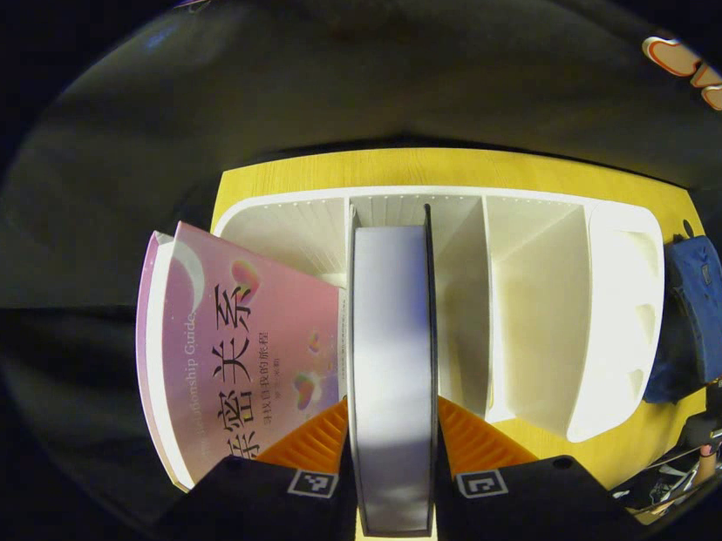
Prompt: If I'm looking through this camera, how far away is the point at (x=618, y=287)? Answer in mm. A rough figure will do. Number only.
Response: 144

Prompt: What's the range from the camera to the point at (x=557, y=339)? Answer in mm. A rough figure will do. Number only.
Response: 183

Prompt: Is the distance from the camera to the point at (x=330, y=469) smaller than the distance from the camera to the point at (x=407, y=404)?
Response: yep

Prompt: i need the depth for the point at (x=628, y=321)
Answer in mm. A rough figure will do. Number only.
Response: 144

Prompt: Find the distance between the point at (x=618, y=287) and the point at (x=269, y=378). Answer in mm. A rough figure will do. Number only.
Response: 252

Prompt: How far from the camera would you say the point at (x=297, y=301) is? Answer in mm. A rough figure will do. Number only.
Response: 178

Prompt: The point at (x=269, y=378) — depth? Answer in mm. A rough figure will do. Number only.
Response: 139

